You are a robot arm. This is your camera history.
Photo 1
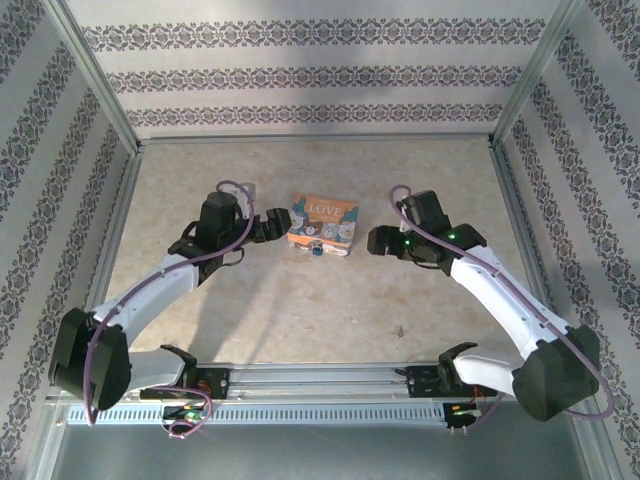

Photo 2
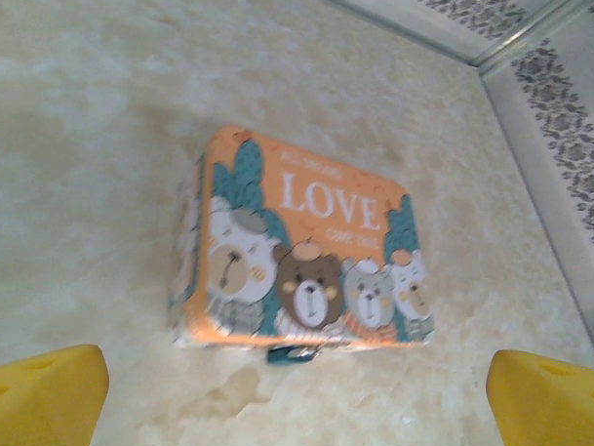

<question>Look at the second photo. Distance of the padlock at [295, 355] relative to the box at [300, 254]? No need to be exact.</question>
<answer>I get 0.07 m.</answer>
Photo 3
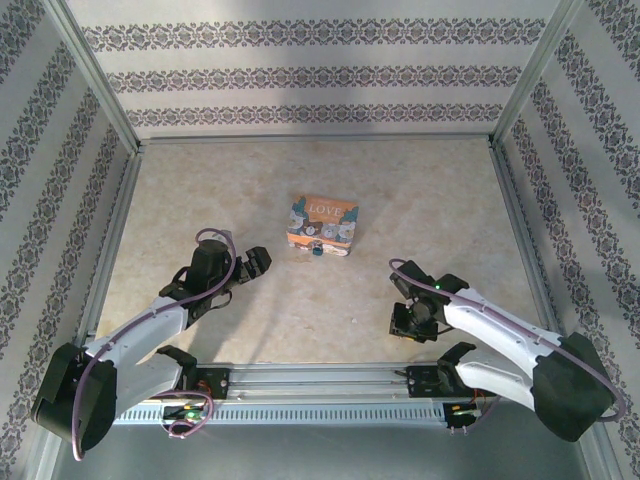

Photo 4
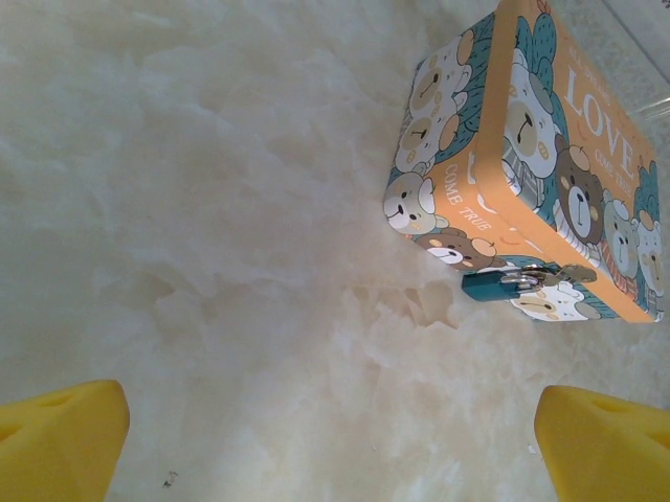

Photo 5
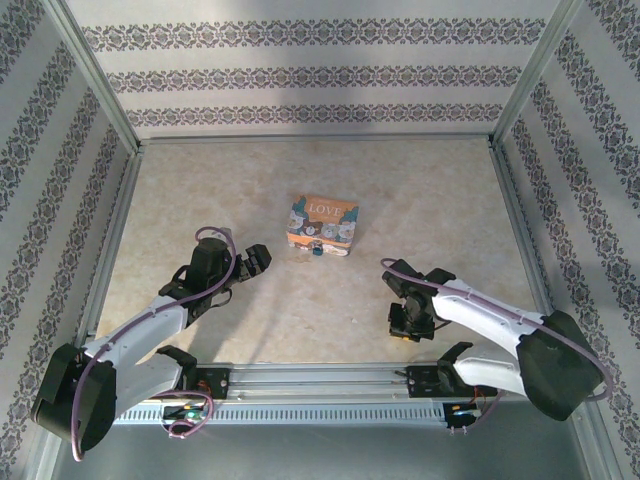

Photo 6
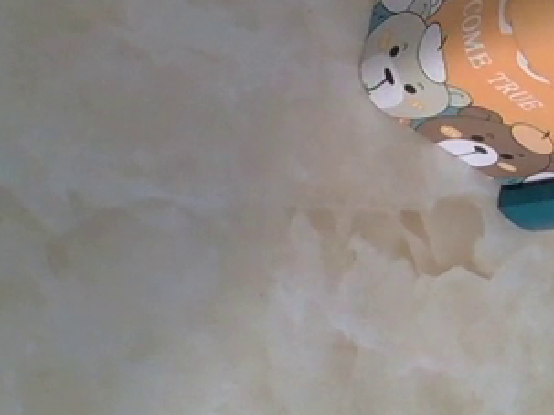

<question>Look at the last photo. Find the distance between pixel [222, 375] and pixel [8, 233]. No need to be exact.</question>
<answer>Somewhere around 0.06 m.</answer>
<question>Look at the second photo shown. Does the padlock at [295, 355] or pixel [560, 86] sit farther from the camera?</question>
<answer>Pixel [560, 86] is the farther one.</answer>
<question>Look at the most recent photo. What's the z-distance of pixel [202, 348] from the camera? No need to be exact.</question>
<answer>0.18 m or so.</answer>
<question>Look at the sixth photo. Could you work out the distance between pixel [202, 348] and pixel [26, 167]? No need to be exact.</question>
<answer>About 0.06 m, straight-line.</answer>
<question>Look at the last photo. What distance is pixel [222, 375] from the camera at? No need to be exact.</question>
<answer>About 0.19 m from the camera.</answer>
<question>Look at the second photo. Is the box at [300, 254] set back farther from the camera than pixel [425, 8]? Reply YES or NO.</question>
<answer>NO</answer>
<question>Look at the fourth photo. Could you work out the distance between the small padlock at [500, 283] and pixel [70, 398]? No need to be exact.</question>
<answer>Looks like 0.21 m.</answer>
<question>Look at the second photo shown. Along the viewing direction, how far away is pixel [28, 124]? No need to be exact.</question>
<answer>The depth is 0.24 m.</answer>
